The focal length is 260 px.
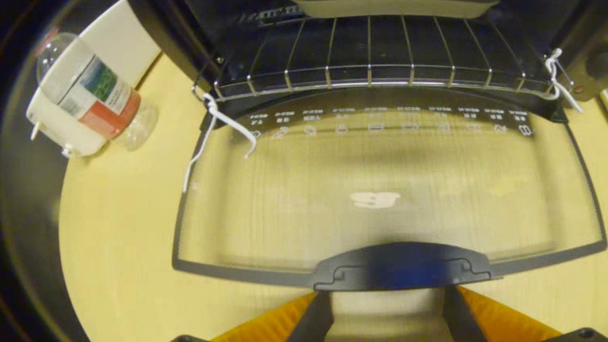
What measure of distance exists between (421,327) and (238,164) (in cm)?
19.8

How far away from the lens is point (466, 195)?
147mm

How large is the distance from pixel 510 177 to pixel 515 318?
0.387ft

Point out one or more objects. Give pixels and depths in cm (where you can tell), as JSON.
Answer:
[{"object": "bottle", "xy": [83, 86]}, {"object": "oven door", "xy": [428, 207], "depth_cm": 15.4}]

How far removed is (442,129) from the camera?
0.556 feet

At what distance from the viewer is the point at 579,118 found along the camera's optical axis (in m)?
0.13

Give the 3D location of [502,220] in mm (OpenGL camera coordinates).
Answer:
(131, -38, -132)

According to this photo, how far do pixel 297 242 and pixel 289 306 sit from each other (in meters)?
0.06

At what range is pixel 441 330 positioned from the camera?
12.4 cm

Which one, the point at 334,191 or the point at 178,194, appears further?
the point at 178,194

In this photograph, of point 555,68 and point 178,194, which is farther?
point 178,194

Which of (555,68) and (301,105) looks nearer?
(555,68)

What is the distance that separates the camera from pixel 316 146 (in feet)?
0.64

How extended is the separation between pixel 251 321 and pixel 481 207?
0.16 meters

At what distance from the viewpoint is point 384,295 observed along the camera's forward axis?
0.15 metres

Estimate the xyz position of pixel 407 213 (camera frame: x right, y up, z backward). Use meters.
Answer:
(0.067, -0.032, -0.157)

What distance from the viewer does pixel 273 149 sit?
207 mm

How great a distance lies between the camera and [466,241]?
13.6 cm
